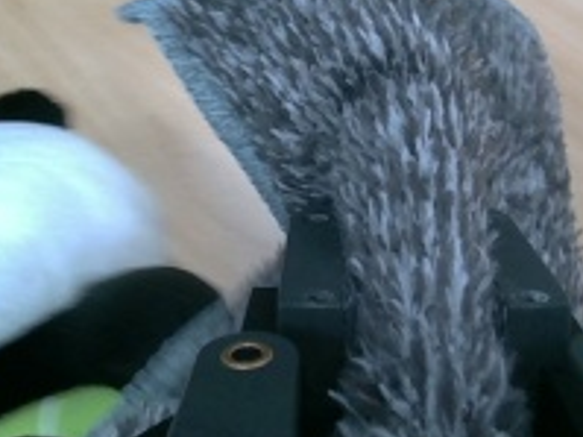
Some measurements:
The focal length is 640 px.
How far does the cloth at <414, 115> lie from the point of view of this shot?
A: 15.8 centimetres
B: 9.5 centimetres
B
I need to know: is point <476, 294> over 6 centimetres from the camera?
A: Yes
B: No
A
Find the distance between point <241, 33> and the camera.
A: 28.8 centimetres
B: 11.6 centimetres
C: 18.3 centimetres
B
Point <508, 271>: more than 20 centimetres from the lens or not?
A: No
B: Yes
A
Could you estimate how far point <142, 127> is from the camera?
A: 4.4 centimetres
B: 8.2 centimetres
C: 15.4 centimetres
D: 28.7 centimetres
D
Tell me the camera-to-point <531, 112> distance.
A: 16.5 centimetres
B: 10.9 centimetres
B
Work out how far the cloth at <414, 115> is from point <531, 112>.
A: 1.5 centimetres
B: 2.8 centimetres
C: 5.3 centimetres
B
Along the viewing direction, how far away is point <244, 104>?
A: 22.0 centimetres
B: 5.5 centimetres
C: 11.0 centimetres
C
